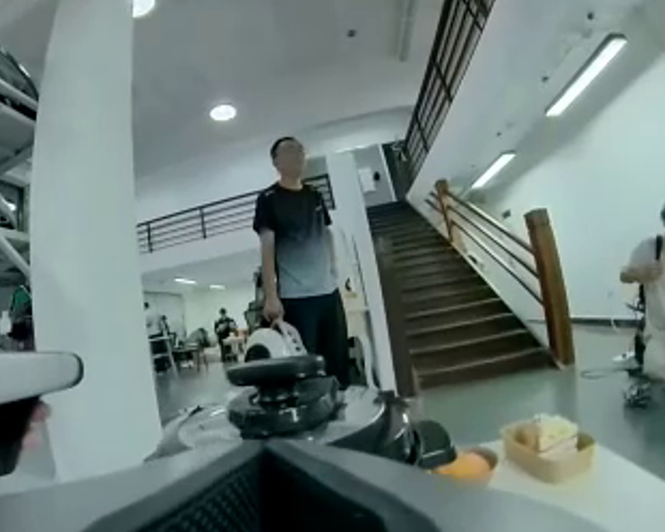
Prompt: How much distance separates the camera from point (350, 194), in feet? Digits only.
Response: 8.9

Prompt: the depth at point (106, 462), in feet? Digits only.
Response: 2.0

Prompt: Are the camera and point (543, 202) separated by more than 19 ft? Write 1 for yes and 0 for no.
Response: 0

